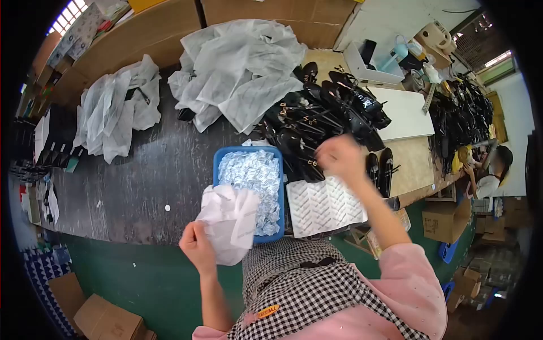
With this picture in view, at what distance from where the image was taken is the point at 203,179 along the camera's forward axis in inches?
25.55

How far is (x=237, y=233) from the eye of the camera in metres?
0.319

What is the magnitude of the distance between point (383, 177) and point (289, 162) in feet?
1.427

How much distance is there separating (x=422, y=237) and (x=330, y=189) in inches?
82.53

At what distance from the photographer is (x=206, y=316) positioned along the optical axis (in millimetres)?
279

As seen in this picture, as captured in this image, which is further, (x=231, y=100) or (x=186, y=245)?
(x=231, y=100)

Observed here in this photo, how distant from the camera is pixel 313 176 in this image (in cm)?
60.9

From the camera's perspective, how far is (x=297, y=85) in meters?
0.590

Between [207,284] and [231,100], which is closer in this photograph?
[207,284]

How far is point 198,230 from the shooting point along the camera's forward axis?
0.302m

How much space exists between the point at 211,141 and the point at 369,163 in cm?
67.6

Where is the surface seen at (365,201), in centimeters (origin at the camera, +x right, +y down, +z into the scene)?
(20.3, 5.9, 34.7)

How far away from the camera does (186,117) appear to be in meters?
0.643

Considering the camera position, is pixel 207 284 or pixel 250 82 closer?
pixel 207 284

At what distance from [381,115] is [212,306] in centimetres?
78.0

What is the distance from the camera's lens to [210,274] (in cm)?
30.0

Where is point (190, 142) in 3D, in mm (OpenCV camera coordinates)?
(-352, -135, 655)

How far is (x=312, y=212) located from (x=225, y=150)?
0.399 meters

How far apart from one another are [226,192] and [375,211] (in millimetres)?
335

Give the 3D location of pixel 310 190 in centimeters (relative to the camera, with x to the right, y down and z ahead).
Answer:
(13.5, 6.2, 66.0)

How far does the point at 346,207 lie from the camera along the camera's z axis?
2.187 feet
